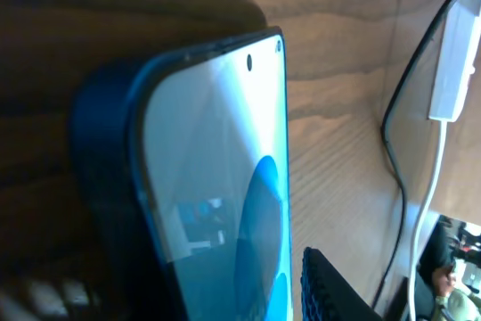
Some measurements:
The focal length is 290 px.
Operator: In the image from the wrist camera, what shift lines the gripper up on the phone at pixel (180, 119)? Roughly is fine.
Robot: left by 15mm, up by 54mm
